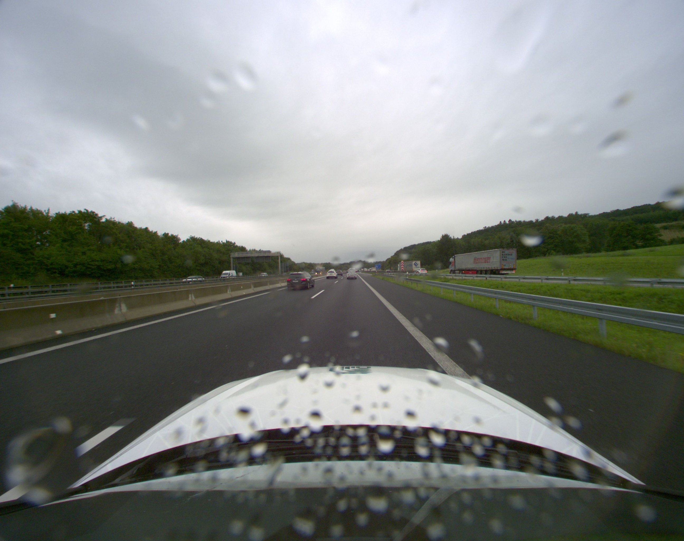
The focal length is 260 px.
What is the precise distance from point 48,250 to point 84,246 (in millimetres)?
5699

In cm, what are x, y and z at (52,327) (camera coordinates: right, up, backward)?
(-715, -141, -623)

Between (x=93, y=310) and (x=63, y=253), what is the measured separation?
154 feet

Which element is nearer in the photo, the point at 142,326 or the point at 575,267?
the point at 142,326

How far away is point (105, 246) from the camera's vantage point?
161 feet

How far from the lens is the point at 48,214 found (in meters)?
44.0

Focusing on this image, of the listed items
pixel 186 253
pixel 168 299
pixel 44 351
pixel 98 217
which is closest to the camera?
pixel 44 351

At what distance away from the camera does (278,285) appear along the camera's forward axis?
80.3ft

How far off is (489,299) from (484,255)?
110ft

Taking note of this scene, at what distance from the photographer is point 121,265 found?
46164 mm

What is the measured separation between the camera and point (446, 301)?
11.9m

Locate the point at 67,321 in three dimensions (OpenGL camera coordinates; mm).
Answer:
(-7176, -1331, -6568)

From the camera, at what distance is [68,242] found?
4137 cm

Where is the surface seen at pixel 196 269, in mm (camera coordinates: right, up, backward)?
(-43299, -207, -74013)

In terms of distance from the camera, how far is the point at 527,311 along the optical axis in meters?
8.26

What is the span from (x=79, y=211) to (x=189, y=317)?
56.6 metres

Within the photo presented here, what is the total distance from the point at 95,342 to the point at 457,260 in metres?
52.5

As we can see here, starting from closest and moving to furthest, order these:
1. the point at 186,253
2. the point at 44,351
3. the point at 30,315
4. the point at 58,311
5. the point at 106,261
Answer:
the point at 44,351 < the point at 30,315 < the point at 58,311 < the point at 106,261 < the point at 186,253

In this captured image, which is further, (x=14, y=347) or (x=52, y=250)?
(x=52, y=250)

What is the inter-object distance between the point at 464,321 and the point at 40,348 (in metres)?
10.1

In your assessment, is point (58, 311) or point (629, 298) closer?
point (58, 311)

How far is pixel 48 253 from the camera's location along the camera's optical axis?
37.1 meters

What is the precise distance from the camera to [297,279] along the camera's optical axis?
2027 centimetres
